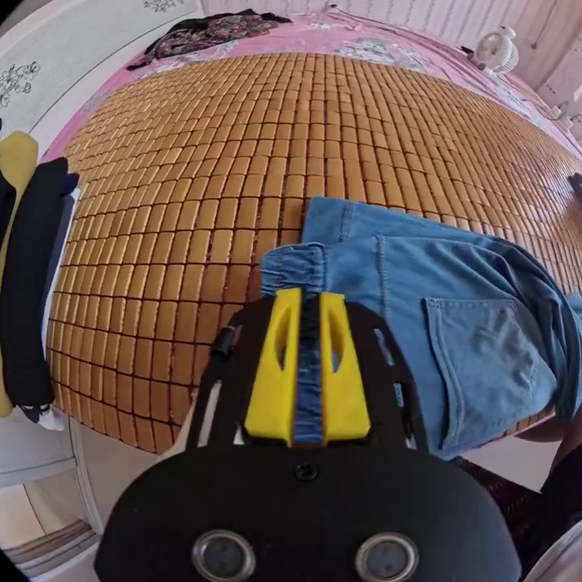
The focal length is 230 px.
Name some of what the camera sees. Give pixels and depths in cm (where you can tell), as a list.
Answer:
- light blue jeans (443, 299)
- patterned dark garment (198, 30)
- bamboo mat (247, 136): 33.1 cm

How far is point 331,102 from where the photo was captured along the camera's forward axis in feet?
1.178

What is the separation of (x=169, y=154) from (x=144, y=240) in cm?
17.8

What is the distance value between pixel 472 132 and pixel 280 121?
45.5 centimetres

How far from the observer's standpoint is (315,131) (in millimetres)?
330

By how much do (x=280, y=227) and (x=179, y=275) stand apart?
134 millimetres

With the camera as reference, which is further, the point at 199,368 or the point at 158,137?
the point at 158,137

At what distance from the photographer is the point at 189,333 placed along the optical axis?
0.237m

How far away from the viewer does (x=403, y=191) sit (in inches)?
11.35

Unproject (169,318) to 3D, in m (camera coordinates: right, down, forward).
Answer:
(-0.139, 0.031, 0.243)

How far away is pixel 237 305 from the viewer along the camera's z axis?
243mm

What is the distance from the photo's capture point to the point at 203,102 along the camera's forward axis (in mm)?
384

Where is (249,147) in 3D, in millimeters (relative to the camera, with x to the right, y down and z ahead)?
(-71, -228, 322)

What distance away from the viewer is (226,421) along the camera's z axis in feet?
0.205

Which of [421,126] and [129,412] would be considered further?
[421,126]

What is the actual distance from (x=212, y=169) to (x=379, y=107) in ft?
1.187

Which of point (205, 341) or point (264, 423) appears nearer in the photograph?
point (264, 423)

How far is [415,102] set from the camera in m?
0.382
